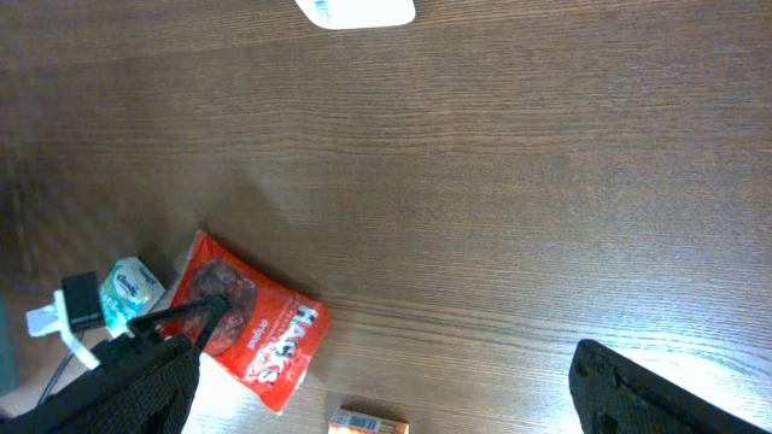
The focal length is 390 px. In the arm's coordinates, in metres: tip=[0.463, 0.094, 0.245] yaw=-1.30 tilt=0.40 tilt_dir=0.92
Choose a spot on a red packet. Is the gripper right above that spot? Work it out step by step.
Red packet: at (274, 323)
Spot straight below the gripper: (455, 224)
Gap right in the picture ≈ -0.163 m
Gap up in the picture ≈ -0.097 m
Picture right, in the arm's axes = (cos(yaw), sin(yaw)) = (cos(-1.30), sin(-1.30)) = (0.267, -0.964)
Picture up, in the arm's axes = (-sin(yaw), cos(yaw)) = (0.964, 0.267)
Move = gap right × picture right + gap up × picture up = -0.163 × (0.267, -0.964) + (-0.097) × (0.964, 0.267) = (-0.137, 0.131) m
Target = tip + move = (0.463, 0.094) + (-0.137, 0.131) = (0.326, 0.225) m
Length of the move = √((-0.137)² + 0.131²) = 0.190 m
Lined up (within 0.02 m)? 0.190 ≥ 0.02, so no
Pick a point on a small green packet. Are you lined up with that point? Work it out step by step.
Small green packet: at (133, 289)
Spot straight below the gripper: (455, 224)
Gap right in the picture ≈ -0.330 m
Gap up in the picture ≈ -0.080 m
Picture right, in the arm's axes = (cos(yaw), sin(yaw)) = (cos(-1.30), sin(-1.30)) = (0.267, -0.964)
Picture up, in the arm's axes = (-sin(yaw), cos(yaw)) = (0.964, 0.267)
Move = gap right × picture right + gap up × picture up = -0.330 × (0.267, -0.964) + (-0.080) × (0.964, 0.267) = (-0.165, 0.297) m
Target = tip + move = (0.463, 0.094) + (-0.165, 0.297) = (0.298, 0.391) m
Length of the move = √((-0.165)² + 0.297²) = 0.340 m
Lined up (within 0.02 m)? 0.340 ≥ 0.02, so no
